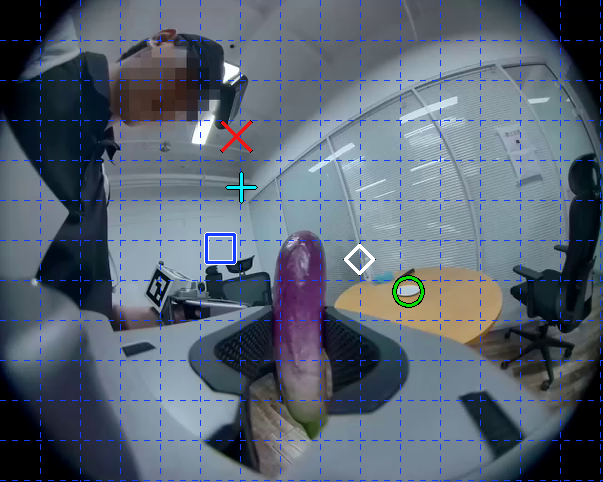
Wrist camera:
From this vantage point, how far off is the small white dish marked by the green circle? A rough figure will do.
Depth: 0.7 metres.

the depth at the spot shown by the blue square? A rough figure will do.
Depth: 2.7 metres.

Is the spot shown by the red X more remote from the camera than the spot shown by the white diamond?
Yes.

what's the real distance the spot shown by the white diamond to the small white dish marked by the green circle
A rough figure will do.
Roughly 0.8 metres in a straight line.

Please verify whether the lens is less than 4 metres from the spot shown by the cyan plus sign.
Yes.

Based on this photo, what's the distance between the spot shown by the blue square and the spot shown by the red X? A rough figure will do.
Straight line: 2.3 metres.

